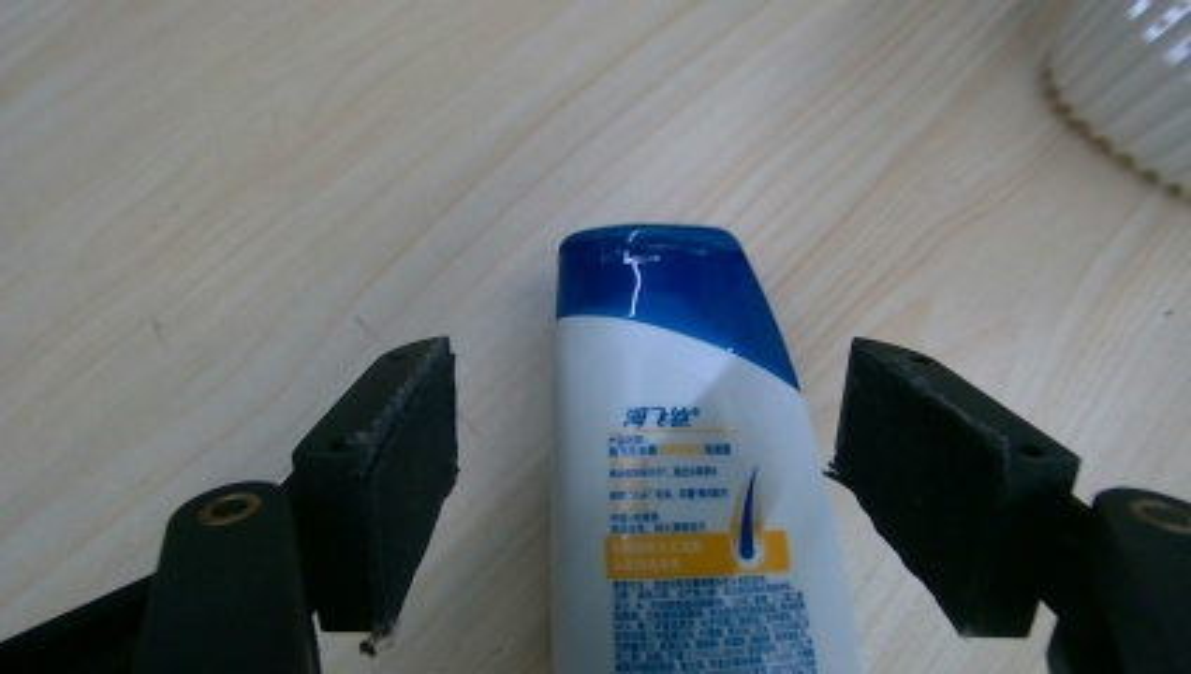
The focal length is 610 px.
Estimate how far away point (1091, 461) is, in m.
0.153
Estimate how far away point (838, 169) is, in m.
0.175
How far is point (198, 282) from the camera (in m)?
0.160
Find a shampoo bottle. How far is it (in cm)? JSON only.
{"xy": [703, 476], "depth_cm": 11.4}
